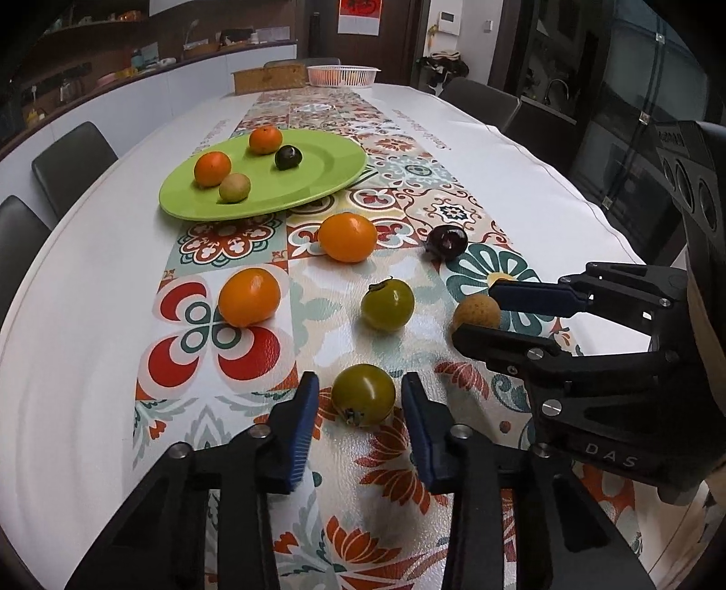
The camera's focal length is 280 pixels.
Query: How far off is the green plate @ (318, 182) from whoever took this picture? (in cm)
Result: ~23.4 centimeters
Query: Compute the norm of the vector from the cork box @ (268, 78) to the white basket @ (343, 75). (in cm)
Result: ~25.8 centimeters
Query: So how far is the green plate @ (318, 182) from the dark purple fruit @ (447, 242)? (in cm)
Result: ~13.2 centimeters
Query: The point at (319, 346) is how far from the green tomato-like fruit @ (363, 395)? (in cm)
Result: ~4.7 centimeters
